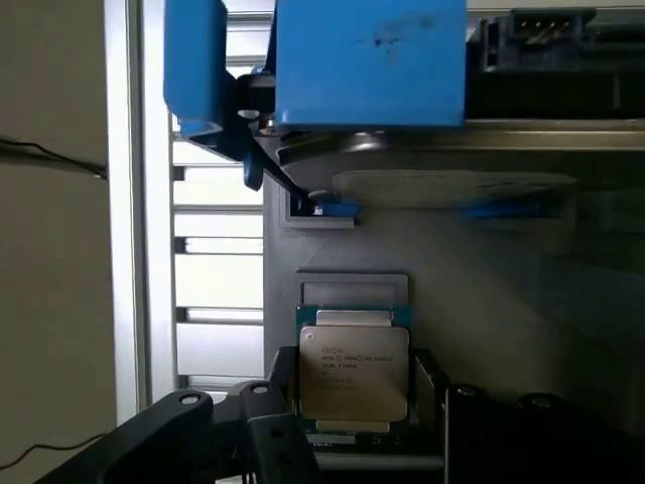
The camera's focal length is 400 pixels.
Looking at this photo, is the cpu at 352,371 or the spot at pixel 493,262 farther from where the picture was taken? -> the spot at pixel 493,262
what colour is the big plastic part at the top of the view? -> It's blue, with a few dark smudges on it.
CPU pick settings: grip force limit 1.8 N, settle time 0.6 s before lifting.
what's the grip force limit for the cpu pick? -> 1.8 N
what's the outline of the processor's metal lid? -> Roughly square, rounded corners
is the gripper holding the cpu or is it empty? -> The cpu is between the gripper's fingers.
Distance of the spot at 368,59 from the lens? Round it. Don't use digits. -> five centimetres
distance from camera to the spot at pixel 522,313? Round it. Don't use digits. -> twenty centimetres
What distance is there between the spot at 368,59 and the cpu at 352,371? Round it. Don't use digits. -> eleven centimetres
